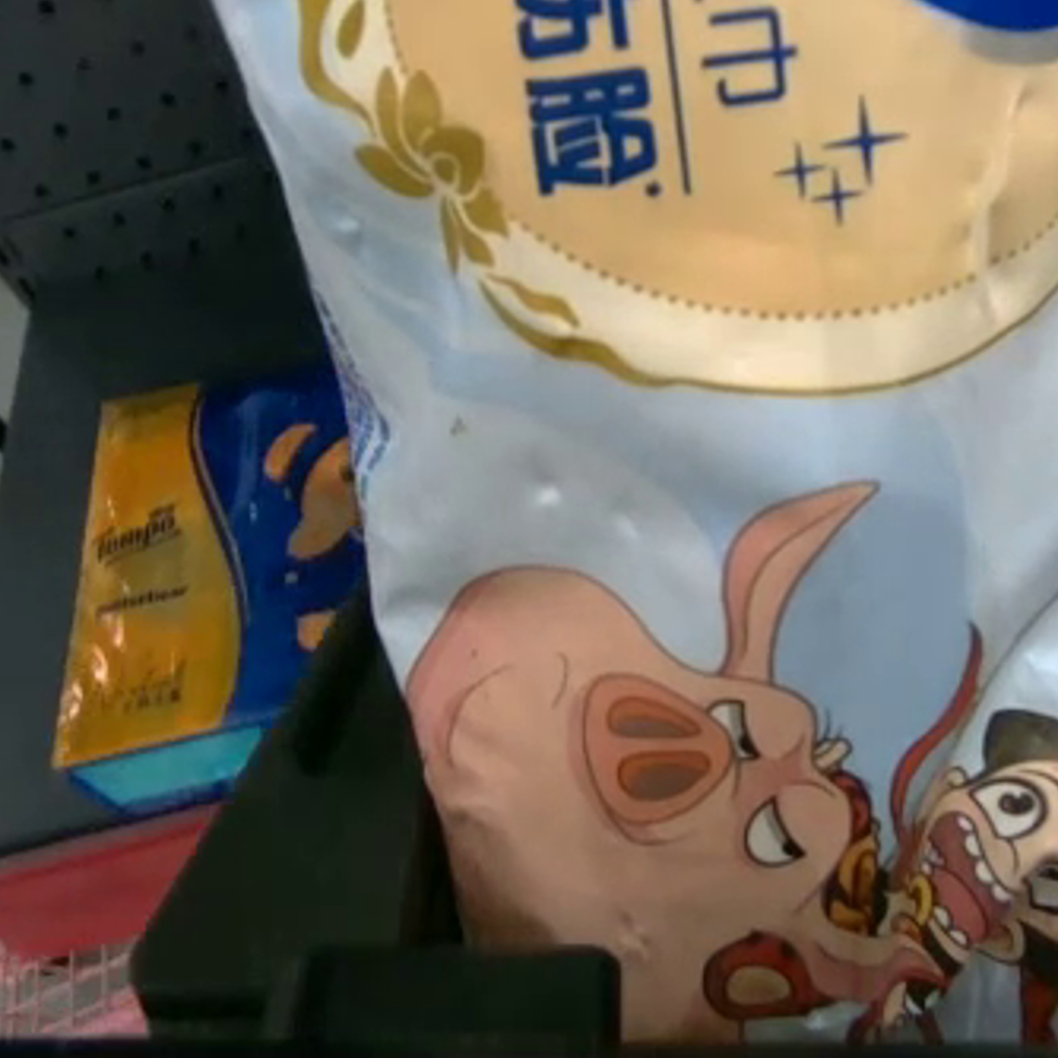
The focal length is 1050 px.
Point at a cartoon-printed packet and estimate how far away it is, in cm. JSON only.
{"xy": [220, 581], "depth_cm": 33.9}
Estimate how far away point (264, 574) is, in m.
0.34
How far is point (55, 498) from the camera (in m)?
0.45
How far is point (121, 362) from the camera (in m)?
0.50
